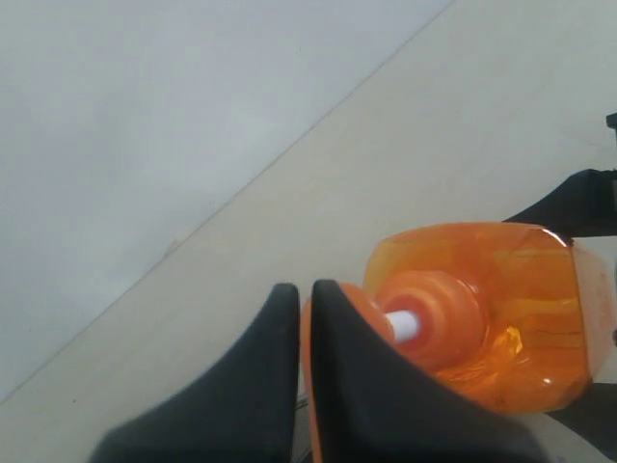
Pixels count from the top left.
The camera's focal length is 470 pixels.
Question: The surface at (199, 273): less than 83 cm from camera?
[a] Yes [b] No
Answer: a

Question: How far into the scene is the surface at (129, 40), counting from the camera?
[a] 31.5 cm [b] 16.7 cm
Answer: a

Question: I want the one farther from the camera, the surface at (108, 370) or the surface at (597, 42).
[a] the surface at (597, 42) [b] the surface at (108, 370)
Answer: a

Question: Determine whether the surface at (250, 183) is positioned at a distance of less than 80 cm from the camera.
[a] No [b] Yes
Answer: b

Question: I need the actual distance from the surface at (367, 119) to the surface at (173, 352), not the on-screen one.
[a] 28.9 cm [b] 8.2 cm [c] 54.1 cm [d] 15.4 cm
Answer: a

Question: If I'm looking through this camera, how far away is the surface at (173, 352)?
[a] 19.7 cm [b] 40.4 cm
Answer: b

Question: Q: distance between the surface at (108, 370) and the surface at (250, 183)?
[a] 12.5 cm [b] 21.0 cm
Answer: b

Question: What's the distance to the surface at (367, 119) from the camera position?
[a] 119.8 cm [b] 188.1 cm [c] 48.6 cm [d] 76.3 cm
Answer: c

